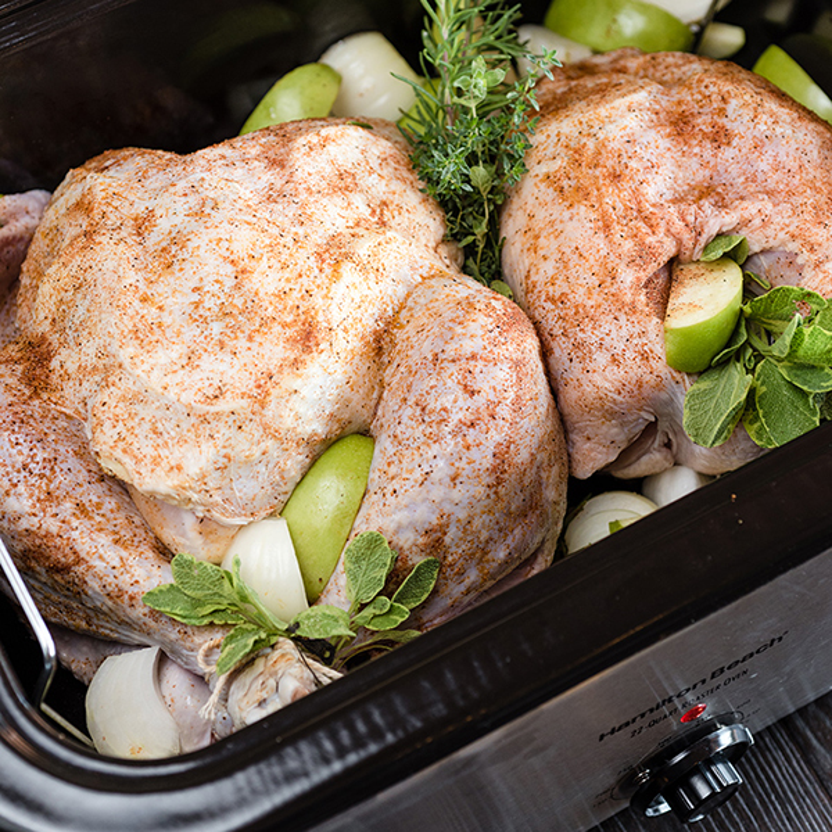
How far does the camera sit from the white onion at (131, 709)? 54.3 centimetres
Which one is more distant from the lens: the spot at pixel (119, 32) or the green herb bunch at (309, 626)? The spot at pixel (119, 32)
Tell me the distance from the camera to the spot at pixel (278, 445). 55.5 centimetres
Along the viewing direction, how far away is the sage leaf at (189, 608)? 52.7 centimetres
